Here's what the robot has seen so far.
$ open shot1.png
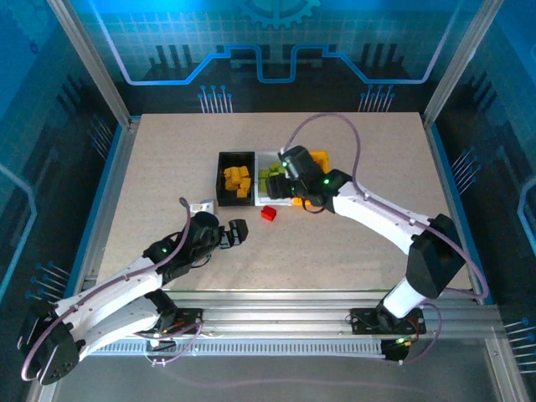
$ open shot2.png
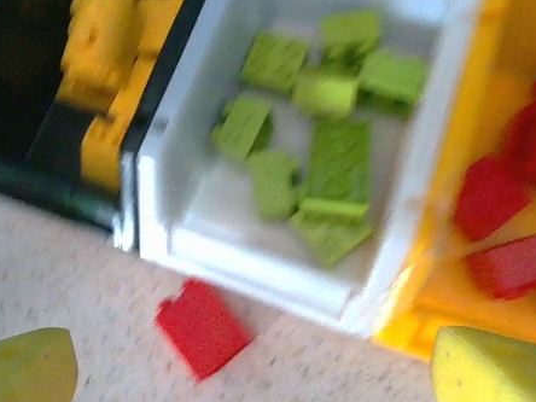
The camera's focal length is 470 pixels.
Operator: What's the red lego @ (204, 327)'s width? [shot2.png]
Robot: 3.3cm or so.
